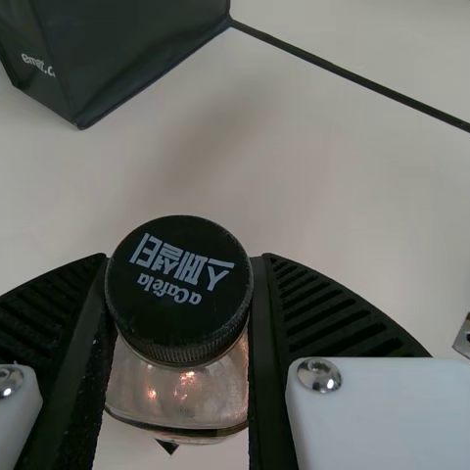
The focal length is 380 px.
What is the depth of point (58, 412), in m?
0.070
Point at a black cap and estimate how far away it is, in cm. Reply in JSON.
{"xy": [178, 274], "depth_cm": 10.4}
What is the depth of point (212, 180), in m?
0.401
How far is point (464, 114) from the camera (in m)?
0.461
